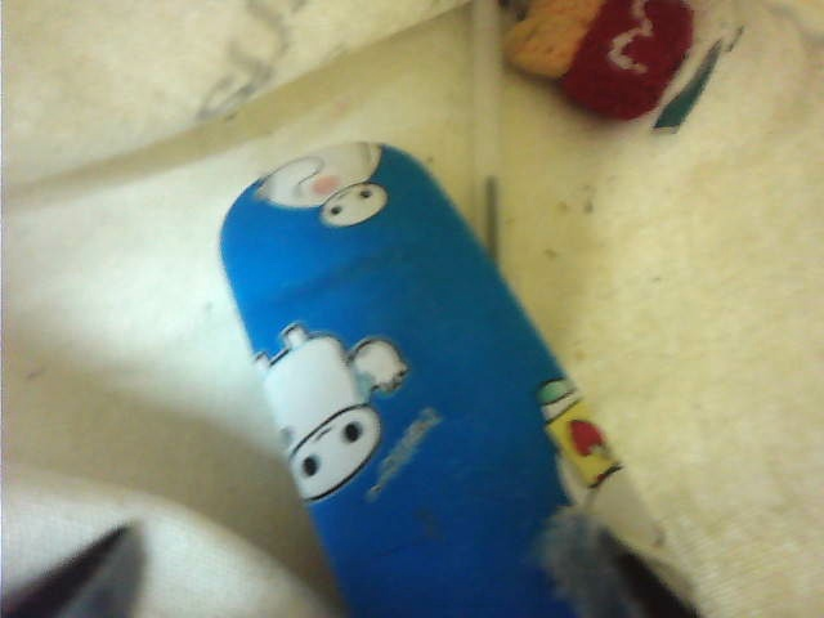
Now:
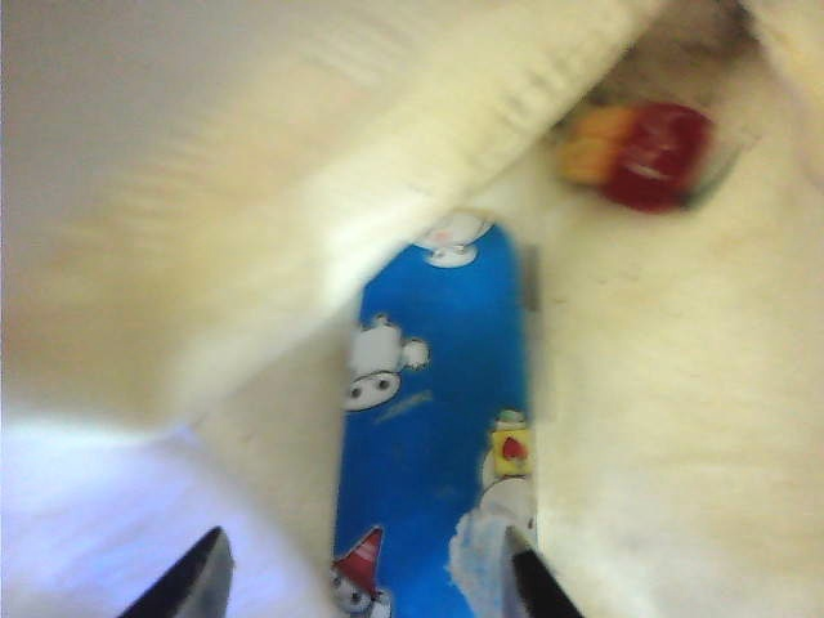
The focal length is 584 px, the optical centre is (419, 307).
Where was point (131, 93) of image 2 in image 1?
out of view
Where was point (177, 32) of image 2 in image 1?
out of view
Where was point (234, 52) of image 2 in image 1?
out of view
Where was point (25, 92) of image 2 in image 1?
out of view
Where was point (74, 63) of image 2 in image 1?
out of view
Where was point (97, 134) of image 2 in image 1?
out of view
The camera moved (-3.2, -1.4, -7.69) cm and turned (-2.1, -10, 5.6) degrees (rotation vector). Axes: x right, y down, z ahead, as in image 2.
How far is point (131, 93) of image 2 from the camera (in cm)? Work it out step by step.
Match in image 1: out of view, so can't triangulate
Depth by eye ≈ 29.8 cm
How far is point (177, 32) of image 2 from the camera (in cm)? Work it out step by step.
Match in image 1: out of view, so can't triangulate
Depth by eye ≈ 30.8 cm
